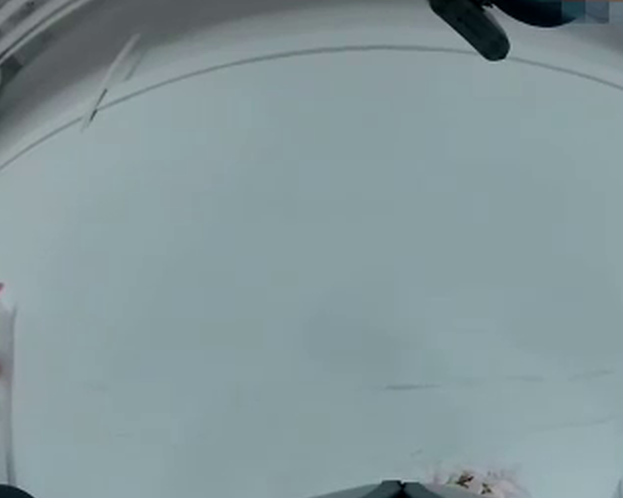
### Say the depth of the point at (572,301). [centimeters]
Maybe 49.0 centimeters.

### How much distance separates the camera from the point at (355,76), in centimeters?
It's about 90.1 centimeters away.

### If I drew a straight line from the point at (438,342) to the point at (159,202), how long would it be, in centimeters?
~79.2 centimeters

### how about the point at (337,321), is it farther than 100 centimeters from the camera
No

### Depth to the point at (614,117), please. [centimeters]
Maybe 69.3 centimeters.

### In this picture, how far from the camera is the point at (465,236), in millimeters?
It's 609 millimeters away.

